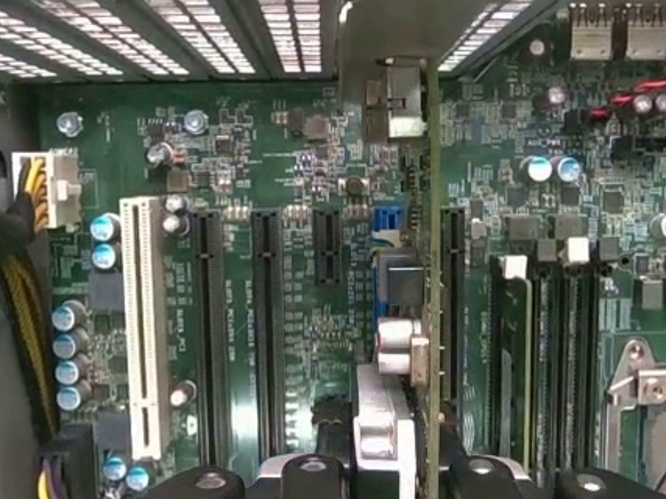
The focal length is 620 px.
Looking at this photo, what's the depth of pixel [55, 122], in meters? Maybe 0.204 m.
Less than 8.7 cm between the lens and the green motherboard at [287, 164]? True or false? false
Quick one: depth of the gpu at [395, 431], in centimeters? 12.1 cm.
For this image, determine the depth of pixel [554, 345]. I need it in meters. Approximately 0.210 m.
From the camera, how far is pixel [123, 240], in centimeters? That's 19.4 cm.
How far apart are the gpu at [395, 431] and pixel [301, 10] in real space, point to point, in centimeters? Straight line: 8.5 cm.
